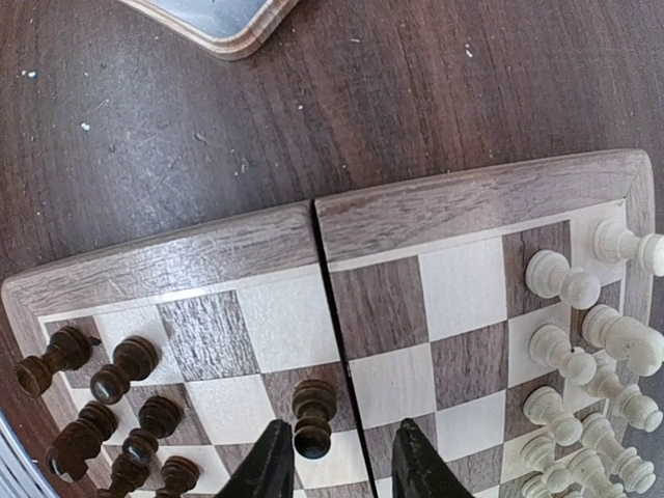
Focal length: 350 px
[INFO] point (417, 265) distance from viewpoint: 10.7 centimeters
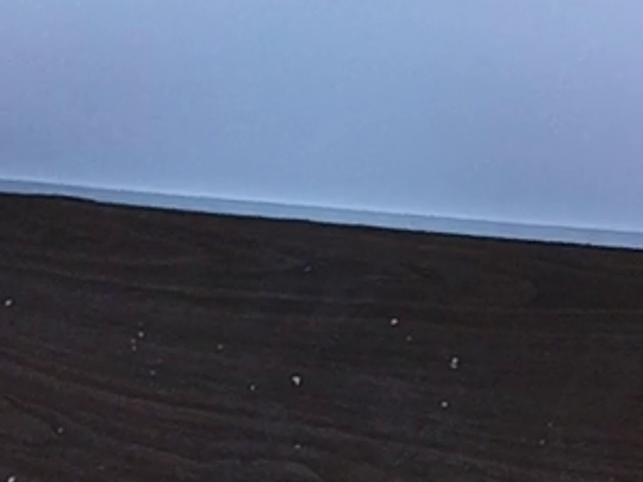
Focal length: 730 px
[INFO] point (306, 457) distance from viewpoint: 47.0 centimeters
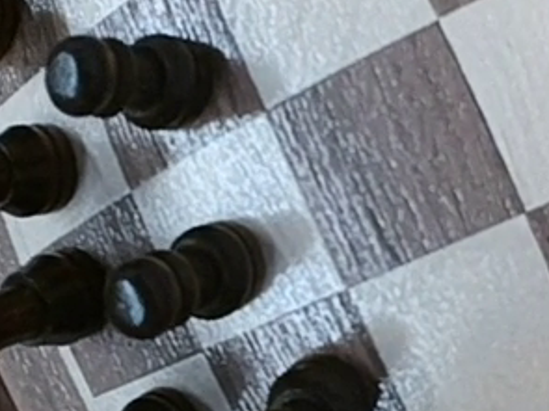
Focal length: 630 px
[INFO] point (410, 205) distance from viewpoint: 9.1 centimeters
